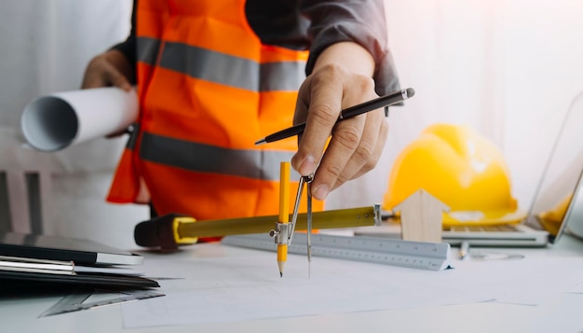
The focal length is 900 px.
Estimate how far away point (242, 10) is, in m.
1.243
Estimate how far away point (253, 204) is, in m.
1.269
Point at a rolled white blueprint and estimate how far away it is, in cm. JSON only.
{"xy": [77, 117], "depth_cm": 114.0}
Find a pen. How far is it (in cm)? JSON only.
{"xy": [345, 114], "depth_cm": 87.2}
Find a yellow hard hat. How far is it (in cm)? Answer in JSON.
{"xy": [455, 176], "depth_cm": 130.8}
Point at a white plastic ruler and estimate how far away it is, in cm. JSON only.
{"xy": [358, 249], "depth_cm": 101.0}
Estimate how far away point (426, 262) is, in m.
0.923
